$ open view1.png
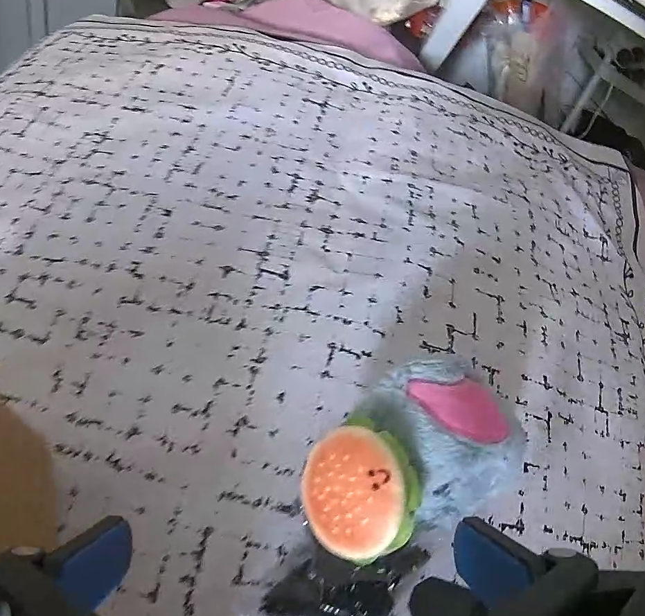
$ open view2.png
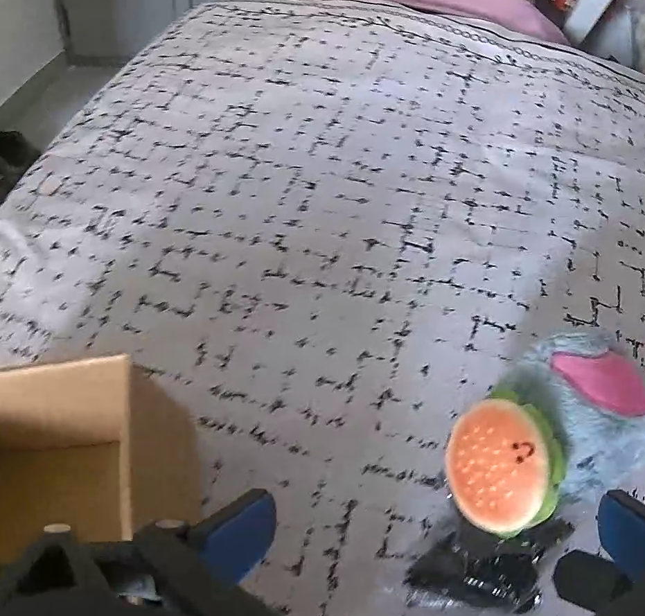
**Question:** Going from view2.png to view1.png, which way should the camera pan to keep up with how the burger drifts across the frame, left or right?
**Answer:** Left.

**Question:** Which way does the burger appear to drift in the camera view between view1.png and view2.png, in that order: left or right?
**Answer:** Right.

